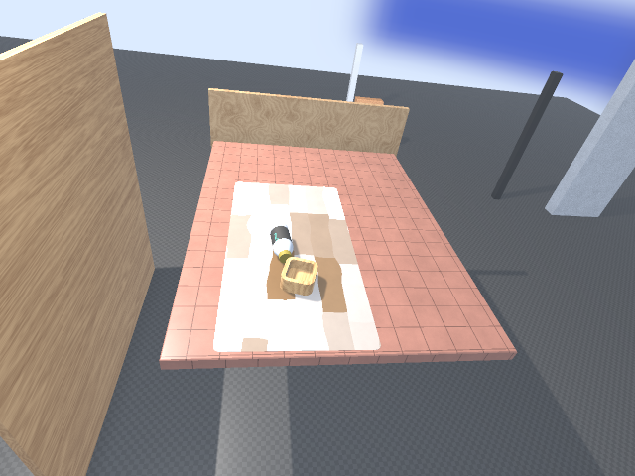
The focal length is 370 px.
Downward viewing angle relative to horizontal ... 37 degrees
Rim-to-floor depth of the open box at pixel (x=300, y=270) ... 25 mm
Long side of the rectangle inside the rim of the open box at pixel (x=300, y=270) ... 60 mm
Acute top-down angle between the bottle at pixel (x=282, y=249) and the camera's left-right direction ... 77 degrees
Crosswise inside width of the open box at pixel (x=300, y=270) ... 54 mm
